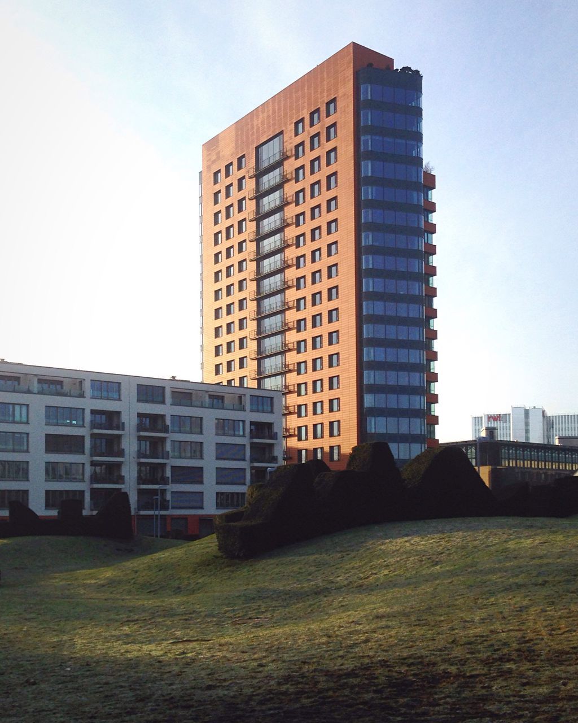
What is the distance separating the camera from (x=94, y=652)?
16.0 m

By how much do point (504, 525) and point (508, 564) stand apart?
8240 millimetres

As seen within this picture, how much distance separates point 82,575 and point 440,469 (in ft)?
57.8

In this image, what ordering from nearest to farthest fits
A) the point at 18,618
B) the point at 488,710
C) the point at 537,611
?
the point at 488,710
the point at 537,611
the point at 18,618

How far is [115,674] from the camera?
13219 mm

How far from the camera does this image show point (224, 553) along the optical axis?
1342 inches

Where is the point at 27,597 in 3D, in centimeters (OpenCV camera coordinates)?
(-941, 848, 2920)

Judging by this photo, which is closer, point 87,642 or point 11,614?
point 87,642

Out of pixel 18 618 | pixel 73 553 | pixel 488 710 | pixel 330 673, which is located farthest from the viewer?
pixel 73 553

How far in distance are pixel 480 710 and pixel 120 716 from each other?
4.52 meters

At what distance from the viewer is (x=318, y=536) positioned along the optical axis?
34531mm

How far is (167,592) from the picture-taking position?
97.5 feet

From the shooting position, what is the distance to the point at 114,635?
61.7 feet

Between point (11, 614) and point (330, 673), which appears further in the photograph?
point (11, 614)

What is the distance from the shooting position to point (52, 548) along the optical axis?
1993 inches

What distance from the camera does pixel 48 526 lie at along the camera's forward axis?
59.7 m

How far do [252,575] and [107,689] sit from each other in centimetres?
1766

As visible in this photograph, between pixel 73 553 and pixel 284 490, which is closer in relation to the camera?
pixel 284 490

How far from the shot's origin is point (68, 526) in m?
57.8

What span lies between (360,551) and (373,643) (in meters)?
15.0

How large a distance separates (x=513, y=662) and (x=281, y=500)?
23010mm

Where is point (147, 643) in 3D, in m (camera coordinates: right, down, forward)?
(-2.96, 5.91, 17.02)

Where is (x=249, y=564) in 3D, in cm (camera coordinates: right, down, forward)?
(-153, 794, 3175)
